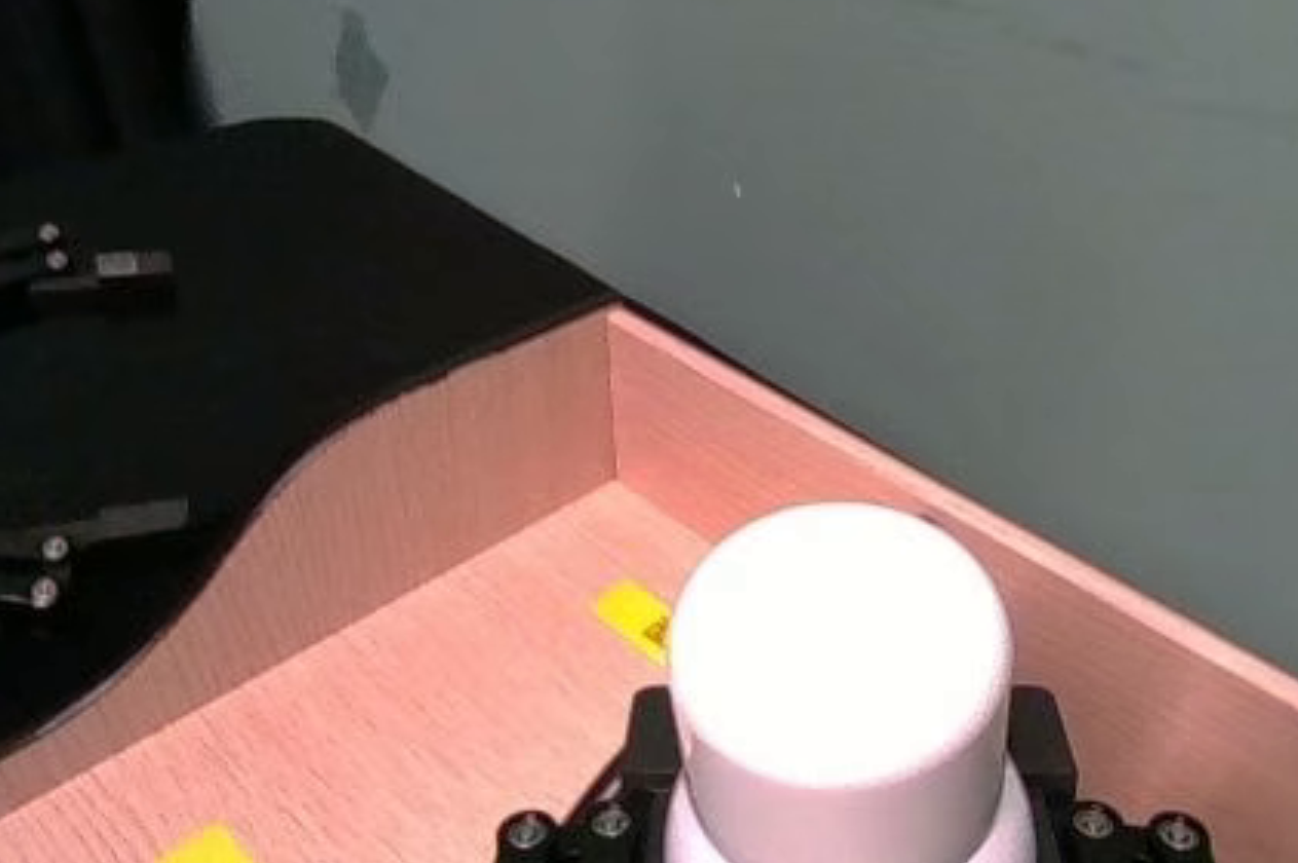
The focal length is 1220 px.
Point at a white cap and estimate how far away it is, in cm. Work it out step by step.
Position in the image: (840, 654)
Edge pixels: (676, 704), (1006, 704)
Apparent size = 1006 - 676 = 330 px
Physical size: about 3.2 cm
Distance from the camera = focal length * physical size / apparent size = 1220 * 3.2 / 330 = 11.8 cm
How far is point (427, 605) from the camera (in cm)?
29.3
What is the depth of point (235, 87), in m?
0.894
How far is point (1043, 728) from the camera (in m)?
0.150
